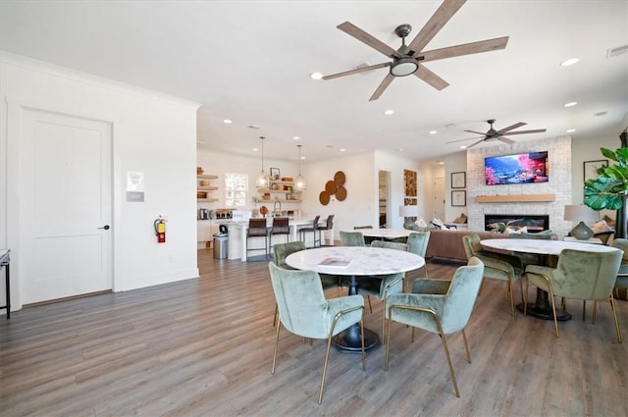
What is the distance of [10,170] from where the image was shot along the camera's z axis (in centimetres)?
309

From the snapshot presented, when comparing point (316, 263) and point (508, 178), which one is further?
point (508, 178)

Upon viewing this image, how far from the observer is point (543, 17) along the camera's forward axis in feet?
8.08

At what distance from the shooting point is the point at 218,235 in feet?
21.1

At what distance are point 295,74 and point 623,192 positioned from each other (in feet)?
15.8

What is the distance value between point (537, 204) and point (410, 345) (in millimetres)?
7547

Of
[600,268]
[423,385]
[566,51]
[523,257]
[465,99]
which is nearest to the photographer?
[423,385]

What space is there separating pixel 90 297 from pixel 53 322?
0.78 metres

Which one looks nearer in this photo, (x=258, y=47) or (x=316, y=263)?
(x=316, y=263)

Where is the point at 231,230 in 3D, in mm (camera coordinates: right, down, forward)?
(-1990, 518, 6379)

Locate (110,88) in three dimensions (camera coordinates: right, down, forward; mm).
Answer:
(-2871, -1688, 3748)

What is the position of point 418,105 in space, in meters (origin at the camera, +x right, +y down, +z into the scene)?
(1.83, -1.80, 4.65)

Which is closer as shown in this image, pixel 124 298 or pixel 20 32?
pixel 20 32

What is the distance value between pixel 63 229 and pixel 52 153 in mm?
980

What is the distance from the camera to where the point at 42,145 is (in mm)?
3352

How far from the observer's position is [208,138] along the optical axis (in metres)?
6.86

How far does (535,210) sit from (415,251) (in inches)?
247

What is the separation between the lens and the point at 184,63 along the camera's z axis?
3.22 meters

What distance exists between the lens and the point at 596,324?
8.93ft

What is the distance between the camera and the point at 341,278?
9.03ft

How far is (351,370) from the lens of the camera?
2.02 meters

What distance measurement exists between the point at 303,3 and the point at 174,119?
305cm

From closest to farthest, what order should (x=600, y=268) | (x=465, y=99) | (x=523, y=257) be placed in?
(x=600, y=268), (x=523, y=257), (x=465, y=99)
